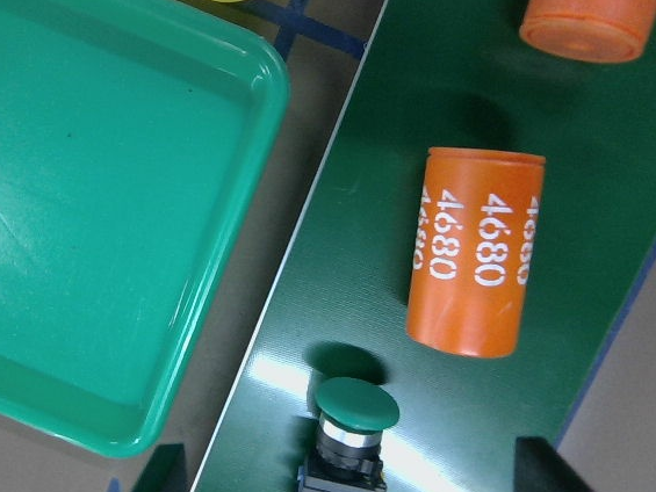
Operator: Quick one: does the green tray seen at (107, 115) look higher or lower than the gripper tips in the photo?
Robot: higher
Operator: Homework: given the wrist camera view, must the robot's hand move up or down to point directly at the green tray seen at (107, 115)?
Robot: up
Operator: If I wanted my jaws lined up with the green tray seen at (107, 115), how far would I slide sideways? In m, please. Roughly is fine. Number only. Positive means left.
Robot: 0.13
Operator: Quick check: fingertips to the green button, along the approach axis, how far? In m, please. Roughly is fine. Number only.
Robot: 0.08
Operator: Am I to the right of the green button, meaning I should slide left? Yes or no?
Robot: no
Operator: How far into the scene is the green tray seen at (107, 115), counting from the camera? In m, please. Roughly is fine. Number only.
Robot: 0.31
